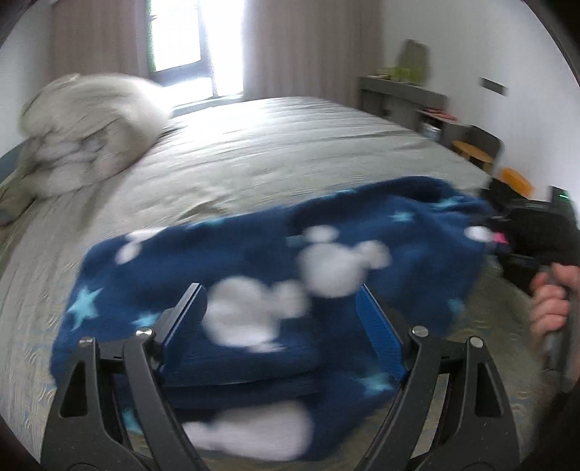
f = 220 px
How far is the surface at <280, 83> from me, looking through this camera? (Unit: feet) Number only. 5.5
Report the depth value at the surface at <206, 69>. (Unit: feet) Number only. 5.1
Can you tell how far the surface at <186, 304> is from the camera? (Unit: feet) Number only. 0.3
